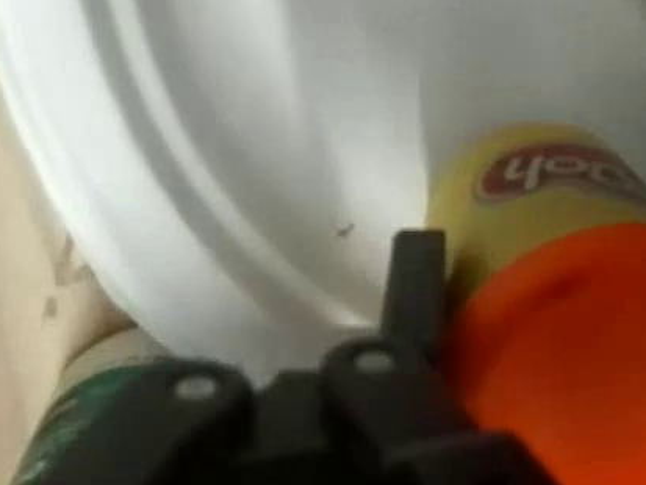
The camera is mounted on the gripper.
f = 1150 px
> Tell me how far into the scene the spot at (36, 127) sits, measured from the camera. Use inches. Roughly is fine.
7
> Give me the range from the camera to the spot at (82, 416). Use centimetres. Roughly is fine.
18
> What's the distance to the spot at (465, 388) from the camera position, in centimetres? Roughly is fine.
14
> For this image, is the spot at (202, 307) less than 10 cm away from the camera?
No
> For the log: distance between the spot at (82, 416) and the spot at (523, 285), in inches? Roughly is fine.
3
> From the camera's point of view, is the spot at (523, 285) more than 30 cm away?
No
